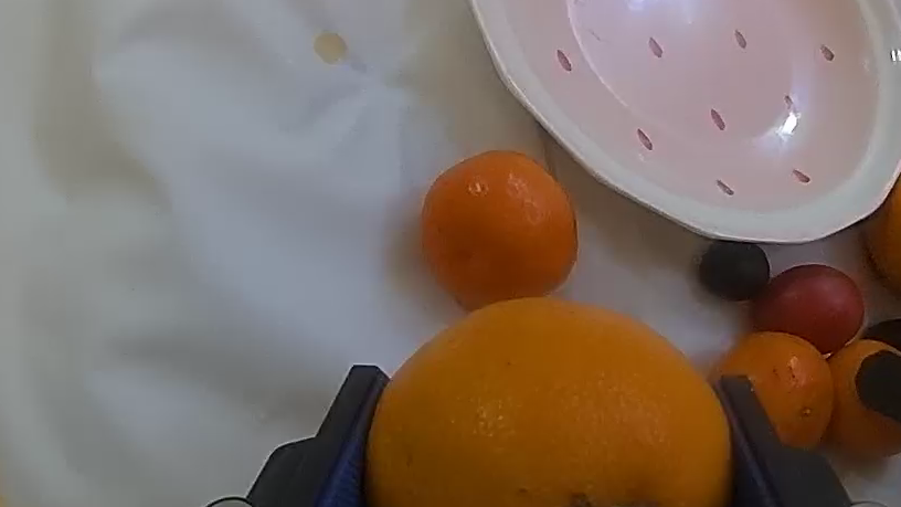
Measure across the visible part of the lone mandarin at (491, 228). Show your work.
Physical size ≈ 4.2 cm
Opposite edges: (419, 244), (574, 211)
Size in pixels = sqrt((574 - 419)^2 + (244 - 211)^2) = 158 px
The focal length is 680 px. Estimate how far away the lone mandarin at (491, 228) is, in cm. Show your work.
Depth = focal length * physical size / size in pixels = 680 * 4.2 / 158 = 18.1 cm
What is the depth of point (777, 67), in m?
0.273
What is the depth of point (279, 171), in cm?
18.2
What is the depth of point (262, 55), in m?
0.189
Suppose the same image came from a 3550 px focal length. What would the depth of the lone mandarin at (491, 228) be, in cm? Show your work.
Depth = focal length * physical size / size in pixels = 3550 * 4.2 / 158 = 94.4 cm
